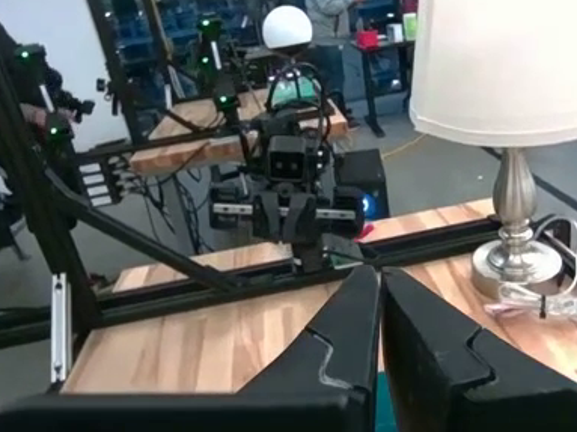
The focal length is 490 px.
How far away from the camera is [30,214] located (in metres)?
0.725

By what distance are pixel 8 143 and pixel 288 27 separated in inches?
58.40

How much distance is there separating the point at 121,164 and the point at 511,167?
61.67 inches

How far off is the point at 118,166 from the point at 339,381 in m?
1.939

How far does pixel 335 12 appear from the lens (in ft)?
13.952

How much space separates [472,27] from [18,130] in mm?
579

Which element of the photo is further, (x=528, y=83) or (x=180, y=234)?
(x=180, y=234)

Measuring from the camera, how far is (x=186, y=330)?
753mm

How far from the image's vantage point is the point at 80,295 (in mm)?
786

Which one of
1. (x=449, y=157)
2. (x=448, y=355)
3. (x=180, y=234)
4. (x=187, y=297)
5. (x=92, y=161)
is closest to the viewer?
(x=448, y=355)

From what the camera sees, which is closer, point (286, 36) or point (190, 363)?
point (190, 363)

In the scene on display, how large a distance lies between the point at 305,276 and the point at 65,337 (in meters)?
0.359

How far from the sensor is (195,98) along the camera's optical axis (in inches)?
98.09

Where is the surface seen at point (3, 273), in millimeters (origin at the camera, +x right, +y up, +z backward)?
(-1688, -341, -3104)

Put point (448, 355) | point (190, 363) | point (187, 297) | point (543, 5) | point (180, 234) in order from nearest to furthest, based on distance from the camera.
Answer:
point (448, 355) → point (543, 5) → point (190, 363) → point (187, 297) → point (180, 234)

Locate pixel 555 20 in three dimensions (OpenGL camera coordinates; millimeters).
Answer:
(255, 188, -442)

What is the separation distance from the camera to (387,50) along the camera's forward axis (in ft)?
14.843

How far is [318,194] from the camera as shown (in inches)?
24.03

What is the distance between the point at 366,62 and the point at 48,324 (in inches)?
165.65

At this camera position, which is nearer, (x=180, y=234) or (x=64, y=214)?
(x=64, y=214)

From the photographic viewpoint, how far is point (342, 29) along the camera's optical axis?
4.376 m

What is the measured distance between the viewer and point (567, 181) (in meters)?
2.847

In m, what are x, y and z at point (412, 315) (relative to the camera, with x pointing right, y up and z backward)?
(0.020, -0.016, -0.079)
